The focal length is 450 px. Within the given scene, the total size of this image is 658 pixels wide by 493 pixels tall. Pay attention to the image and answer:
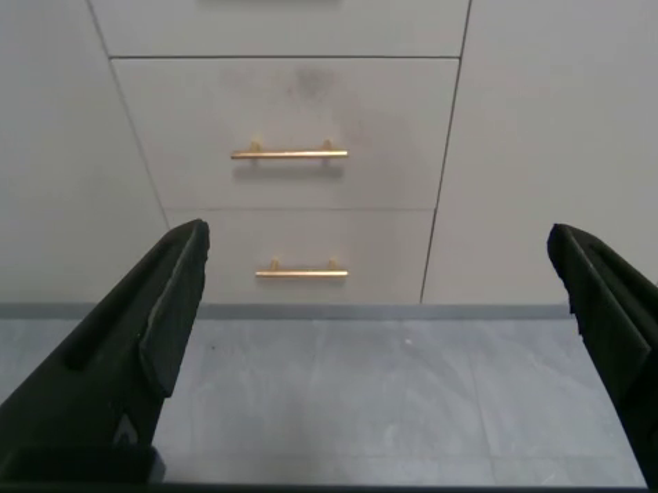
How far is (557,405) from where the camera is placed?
2.568ft

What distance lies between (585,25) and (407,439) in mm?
665

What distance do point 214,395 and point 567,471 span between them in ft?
2.023

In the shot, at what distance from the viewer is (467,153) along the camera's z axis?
25.85 inches

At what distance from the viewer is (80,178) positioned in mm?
692

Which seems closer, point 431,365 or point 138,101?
point 138,101

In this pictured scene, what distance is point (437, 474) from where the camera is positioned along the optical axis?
724mm

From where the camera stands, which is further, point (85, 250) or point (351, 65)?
point (85, 250)

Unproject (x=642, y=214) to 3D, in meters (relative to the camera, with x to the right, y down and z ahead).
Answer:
(0.515, -0.052, 0.716)

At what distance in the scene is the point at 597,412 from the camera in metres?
0.769

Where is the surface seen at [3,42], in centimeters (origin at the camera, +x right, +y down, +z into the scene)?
(-38.3, -24.1, 54.6)

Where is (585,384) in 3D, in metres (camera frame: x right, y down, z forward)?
(0.469, 0.253, 0.802)

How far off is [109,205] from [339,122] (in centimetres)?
38.9

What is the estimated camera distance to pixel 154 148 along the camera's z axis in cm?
64.9

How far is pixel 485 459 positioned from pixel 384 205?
453 millimetres

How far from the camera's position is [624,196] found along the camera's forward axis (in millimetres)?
692

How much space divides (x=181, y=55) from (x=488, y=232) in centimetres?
53.6

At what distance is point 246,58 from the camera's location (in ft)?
1.833

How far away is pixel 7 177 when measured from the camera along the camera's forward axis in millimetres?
695

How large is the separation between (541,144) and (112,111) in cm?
59.5

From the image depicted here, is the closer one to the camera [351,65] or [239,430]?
[351,65]
